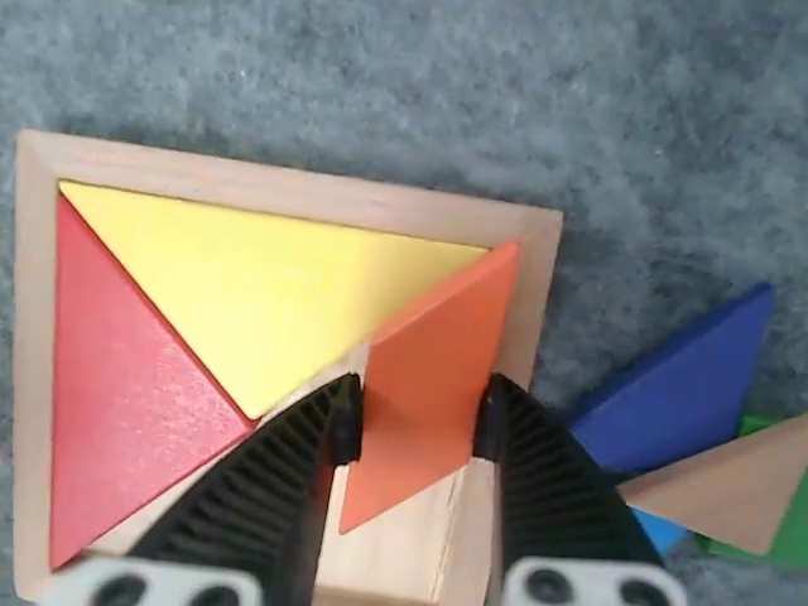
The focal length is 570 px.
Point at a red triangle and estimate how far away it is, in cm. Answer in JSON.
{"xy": [120, 403], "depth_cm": 14.3}
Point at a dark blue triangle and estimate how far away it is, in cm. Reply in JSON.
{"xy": [682, 373], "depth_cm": 13.2}
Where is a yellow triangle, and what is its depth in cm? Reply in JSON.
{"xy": [253, 283], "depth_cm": 13.5}
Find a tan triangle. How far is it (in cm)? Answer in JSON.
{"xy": [739, 487], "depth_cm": 13.3}
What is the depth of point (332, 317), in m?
0.135
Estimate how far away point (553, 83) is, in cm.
12.9
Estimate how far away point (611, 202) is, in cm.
13.3
